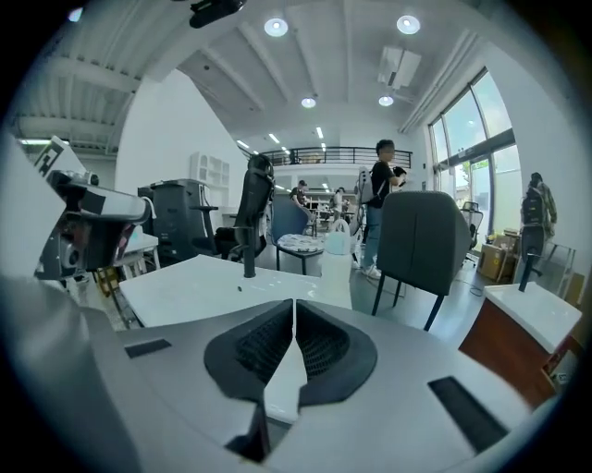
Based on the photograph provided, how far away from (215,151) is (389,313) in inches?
159.88

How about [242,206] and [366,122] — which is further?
[366,122]

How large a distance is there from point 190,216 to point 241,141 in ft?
17.72

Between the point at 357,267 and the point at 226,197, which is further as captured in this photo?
the point at 226,197

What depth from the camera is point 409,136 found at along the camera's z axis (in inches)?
139.33

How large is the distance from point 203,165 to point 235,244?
2.60 metres

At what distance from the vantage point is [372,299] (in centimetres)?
104.5

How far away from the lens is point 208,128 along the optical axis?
2407 mm

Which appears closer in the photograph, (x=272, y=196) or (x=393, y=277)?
(x=393, y=277)

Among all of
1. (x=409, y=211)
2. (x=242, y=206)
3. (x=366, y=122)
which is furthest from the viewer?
(x=366, y=122)

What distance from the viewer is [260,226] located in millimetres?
1156

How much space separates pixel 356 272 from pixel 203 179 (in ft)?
10.67

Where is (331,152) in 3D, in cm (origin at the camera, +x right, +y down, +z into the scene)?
(137.8, -318.7, 497.5)

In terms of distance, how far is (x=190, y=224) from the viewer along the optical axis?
1335 millimetres

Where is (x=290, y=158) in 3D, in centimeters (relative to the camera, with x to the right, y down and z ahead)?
(-24.2, -319.3, 550.1)

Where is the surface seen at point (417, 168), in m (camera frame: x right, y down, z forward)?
(3.907, -2.103, 3.427)

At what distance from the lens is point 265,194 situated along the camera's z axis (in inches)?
45.29

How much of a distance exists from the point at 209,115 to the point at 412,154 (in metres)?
6.11

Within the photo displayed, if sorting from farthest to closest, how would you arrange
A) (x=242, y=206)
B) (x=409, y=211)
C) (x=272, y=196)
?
(x=272, y=196)
(x=242, y=206)
(x=409, y=211)

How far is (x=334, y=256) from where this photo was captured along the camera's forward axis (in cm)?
35.8

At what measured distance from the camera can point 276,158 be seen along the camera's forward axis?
564.9 cm

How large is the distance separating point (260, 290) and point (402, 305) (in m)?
1.18

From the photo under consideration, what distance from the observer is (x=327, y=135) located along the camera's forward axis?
188.09 inches
